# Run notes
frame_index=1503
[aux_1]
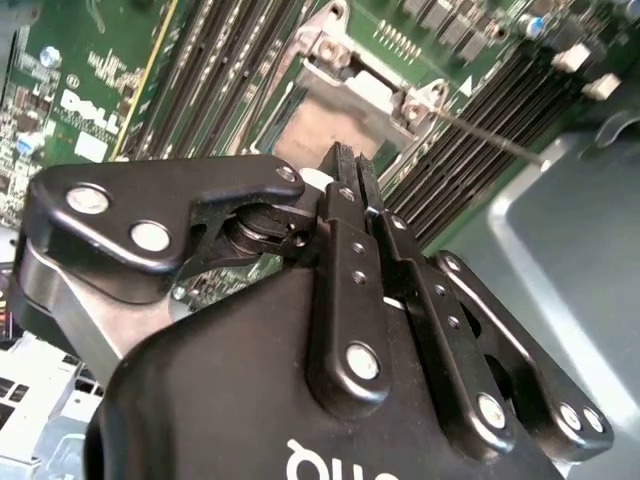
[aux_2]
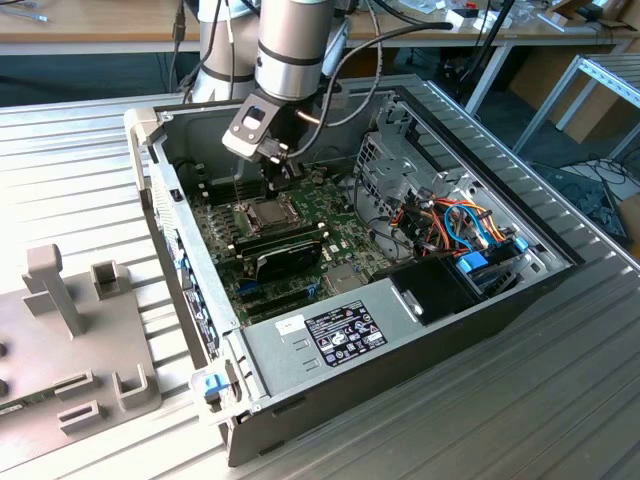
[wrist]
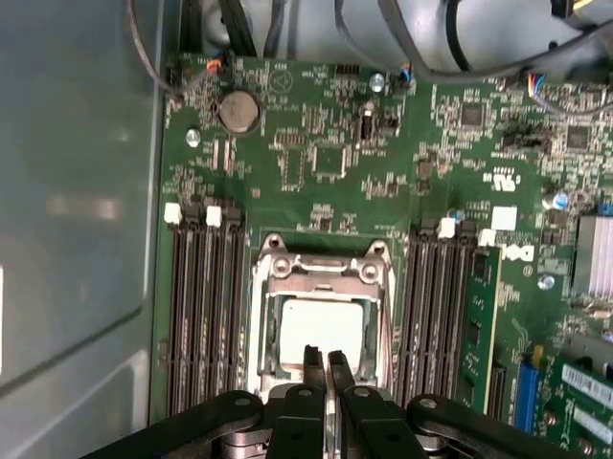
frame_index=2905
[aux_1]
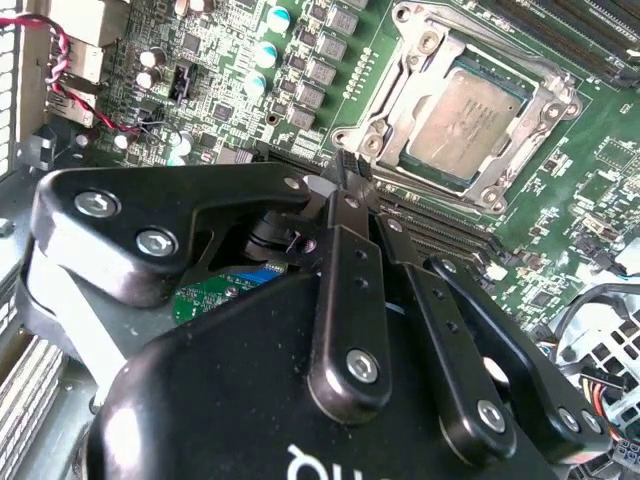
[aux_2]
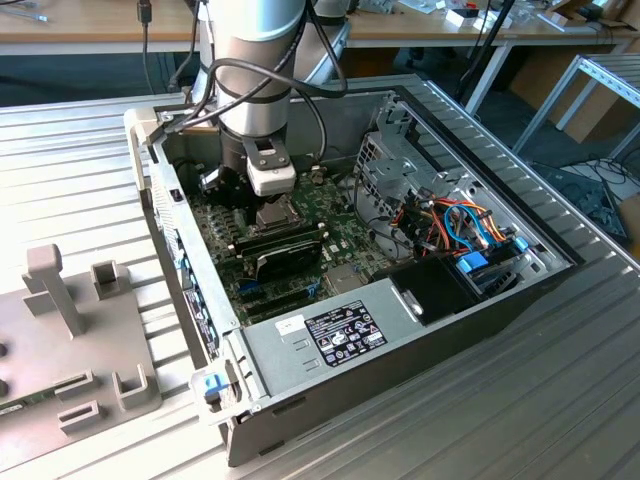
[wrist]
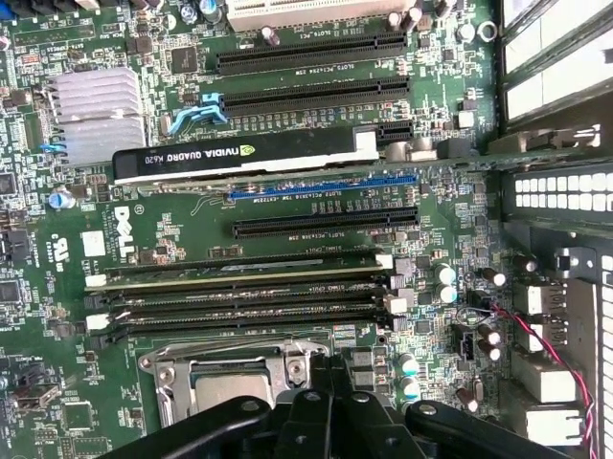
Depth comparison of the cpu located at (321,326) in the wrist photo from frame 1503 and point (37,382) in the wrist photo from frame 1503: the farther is the cpu located at (321,326) in the wrist photo from frame 1503.
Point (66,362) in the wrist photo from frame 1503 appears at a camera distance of 135 mm.
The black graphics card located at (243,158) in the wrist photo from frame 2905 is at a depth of 124 mm.
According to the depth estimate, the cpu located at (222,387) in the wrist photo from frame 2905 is 200 mm from the camera.
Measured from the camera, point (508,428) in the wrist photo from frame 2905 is 194 mm away.
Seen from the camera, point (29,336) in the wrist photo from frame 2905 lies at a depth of 213 mm.
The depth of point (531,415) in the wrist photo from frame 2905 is 168 mm.
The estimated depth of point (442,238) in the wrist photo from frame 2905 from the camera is 193 mm.
